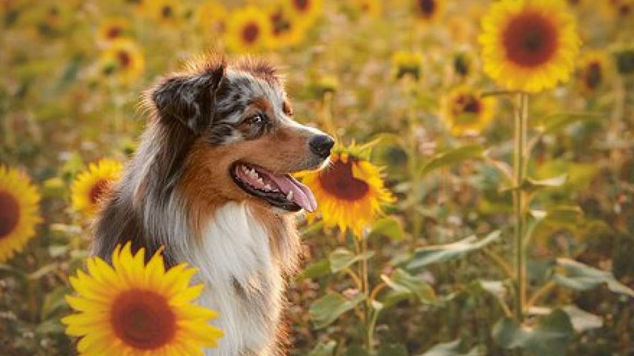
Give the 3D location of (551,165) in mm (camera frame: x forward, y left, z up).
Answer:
(5559, -1306, 70)

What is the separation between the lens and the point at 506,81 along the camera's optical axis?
4.31m

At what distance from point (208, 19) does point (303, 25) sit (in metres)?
0.89

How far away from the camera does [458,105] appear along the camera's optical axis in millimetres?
5530

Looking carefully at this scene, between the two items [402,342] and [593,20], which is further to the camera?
[593,20]

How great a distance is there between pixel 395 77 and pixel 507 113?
257 centimetres

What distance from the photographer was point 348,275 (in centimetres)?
530

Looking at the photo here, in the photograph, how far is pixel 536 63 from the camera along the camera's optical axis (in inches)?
169

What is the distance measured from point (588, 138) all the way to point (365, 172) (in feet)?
13.3

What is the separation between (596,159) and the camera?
726cm

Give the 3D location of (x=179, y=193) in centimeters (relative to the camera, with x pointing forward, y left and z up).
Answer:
(354, 49, -6)

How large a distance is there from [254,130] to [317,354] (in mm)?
1134

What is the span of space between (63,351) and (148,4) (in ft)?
11.9

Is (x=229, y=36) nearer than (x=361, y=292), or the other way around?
(x=361, y=292)

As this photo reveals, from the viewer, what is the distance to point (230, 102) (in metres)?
3.62

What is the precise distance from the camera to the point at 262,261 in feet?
12.5

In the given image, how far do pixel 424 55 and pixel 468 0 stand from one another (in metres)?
5.71

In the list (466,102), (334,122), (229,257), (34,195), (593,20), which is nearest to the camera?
(229,257)

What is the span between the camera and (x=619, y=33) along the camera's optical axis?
8.18 m

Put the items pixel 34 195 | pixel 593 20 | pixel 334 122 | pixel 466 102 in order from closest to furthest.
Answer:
pixel 34 195 < pixel 466 102 < pixel 334 122 < pixel 593 20

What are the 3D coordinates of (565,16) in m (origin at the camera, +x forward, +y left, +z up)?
(4.30, -1.07, 0.70)

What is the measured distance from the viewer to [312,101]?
5.99 m
